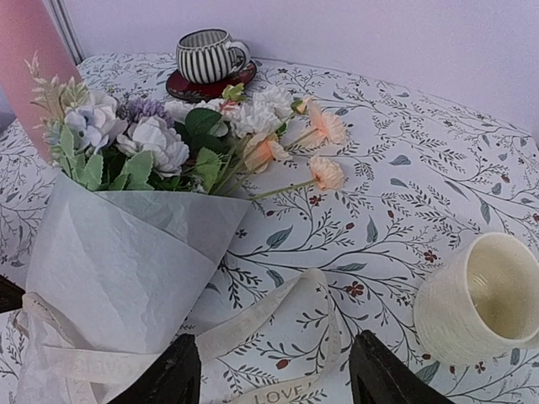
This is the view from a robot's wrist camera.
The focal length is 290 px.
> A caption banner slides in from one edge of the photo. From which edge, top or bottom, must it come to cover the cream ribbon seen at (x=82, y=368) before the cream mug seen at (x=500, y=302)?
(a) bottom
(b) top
(a)
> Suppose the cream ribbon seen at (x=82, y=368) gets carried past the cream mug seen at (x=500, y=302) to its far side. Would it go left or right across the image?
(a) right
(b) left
(a)
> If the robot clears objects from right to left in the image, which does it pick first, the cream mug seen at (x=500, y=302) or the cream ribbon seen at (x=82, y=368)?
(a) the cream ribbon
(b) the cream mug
(b)
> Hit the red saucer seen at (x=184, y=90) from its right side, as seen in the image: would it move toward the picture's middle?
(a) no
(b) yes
(a)
